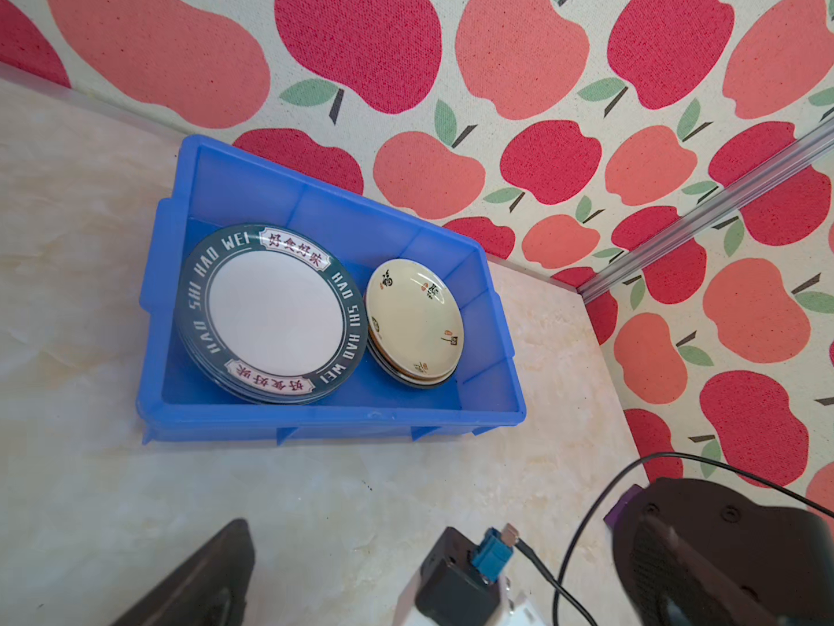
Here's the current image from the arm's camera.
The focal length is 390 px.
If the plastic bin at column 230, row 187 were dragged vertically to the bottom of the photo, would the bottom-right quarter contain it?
no
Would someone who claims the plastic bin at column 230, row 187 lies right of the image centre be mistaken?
yes
